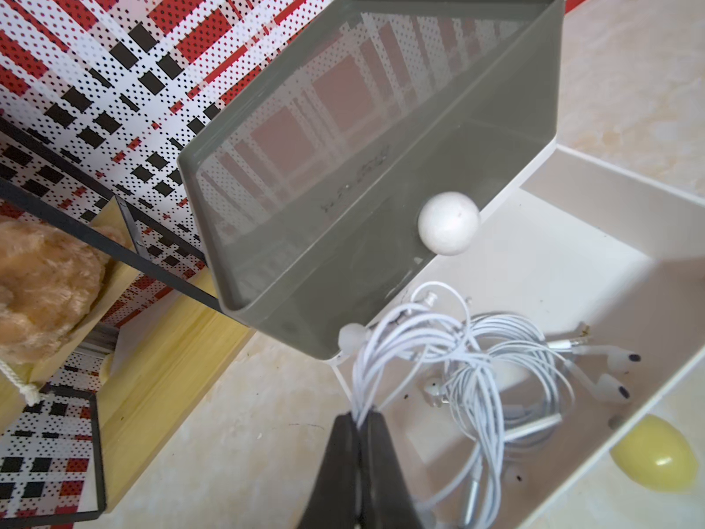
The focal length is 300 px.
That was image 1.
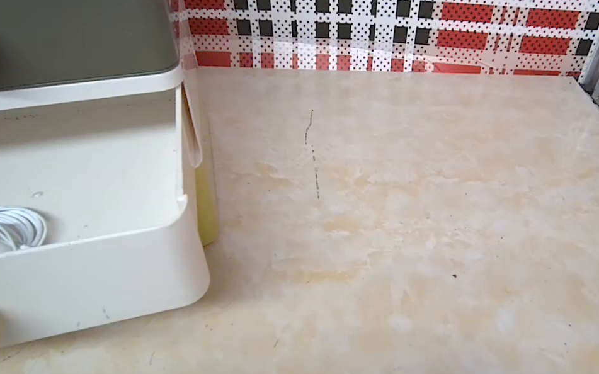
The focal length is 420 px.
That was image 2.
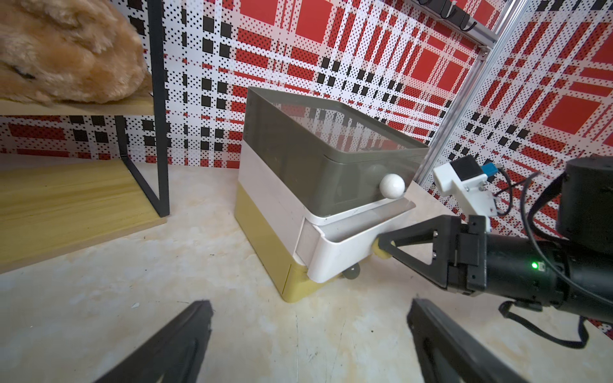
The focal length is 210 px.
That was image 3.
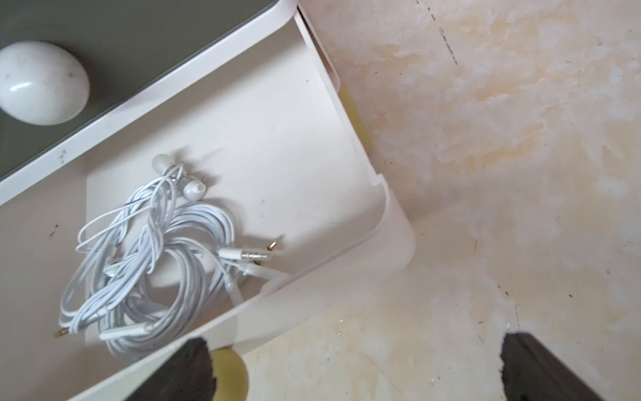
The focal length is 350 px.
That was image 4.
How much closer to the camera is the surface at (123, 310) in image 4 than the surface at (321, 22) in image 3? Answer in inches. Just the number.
10.6
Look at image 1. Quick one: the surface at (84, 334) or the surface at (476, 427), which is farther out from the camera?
surface at (84, 334)
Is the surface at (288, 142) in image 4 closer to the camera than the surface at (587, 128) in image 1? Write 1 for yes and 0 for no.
1
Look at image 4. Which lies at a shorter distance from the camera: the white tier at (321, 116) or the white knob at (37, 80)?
white knob
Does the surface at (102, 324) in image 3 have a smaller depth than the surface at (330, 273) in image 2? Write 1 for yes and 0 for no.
1
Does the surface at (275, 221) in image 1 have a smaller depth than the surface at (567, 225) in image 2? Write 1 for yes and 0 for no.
1
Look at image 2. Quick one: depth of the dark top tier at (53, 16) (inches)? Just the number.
9.3
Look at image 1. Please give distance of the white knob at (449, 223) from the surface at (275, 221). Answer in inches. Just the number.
3.5
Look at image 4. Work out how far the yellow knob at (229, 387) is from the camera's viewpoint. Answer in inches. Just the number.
5.9
